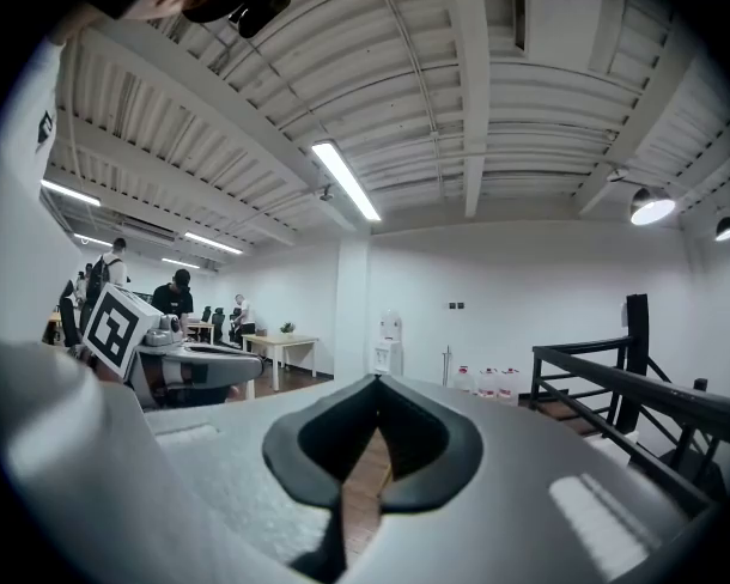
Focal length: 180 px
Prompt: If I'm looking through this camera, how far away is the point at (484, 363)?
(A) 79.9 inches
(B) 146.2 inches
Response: (A) 79.9 inches

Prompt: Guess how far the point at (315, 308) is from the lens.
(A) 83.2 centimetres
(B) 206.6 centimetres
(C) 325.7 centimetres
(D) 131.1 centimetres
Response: (C) 325.7 centimetres

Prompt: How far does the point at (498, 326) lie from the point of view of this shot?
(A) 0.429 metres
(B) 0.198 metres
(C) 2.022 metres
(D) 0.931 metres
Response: (C) 2.022 metres

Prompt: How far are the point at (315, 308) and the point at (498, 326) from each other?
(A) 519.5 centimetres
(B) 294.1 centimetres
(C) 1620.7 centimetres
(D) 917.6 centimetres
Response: (B) 294.1 centimetres

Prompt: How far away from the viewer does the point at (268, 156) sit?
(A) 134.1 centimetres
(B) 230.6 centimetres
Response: (A) 134.1 centimetres

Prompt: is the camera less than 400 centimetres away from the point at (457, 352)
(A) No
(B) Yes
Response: (B) Yes

